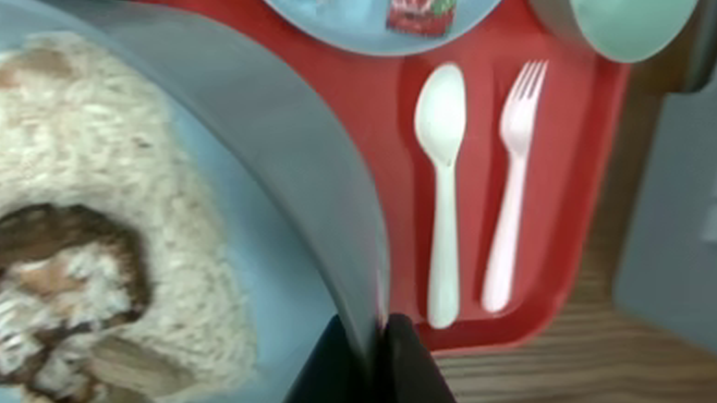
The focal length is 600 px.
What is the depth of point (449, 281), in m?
0.345
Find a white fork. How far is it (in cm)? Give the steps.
Pixel: (516, 128)
Endpoints: (489, 311), (528, 63)
Size in pixels = sqrt((528 - 489)**2 + (311 - 63)**2) = 251 px
Physical size ~ 15.4 cm
Depth = focal length * physical size / size in pixels = 600 * 15.4 / 251 = 36.8 cm
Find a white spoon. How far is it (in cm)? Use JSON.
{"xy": [442, 95], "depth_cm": 31.5}
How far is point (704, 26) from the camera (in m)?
0.425
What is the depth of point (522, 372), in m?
0.415
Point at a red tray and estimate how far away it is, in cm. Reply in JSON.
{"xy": [368, 85], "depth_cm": 30.3}
